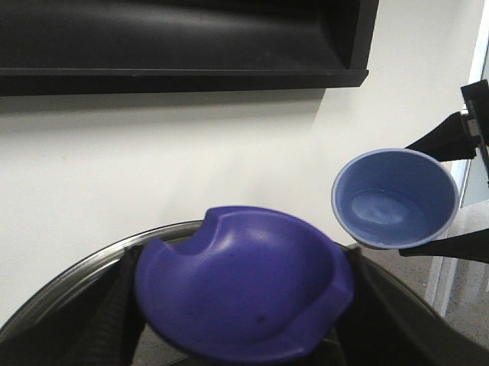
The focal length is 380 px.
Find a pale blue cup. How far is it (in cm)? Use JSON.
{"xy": [396, 200], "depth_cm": 31.9}
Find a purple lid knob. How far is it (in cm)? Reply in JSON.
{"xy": [254, 290], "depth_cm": 10.5}
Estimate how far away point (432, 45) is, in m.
0.665
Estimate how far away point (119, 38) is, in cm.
35.9
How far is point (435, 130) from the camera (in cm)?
29.9
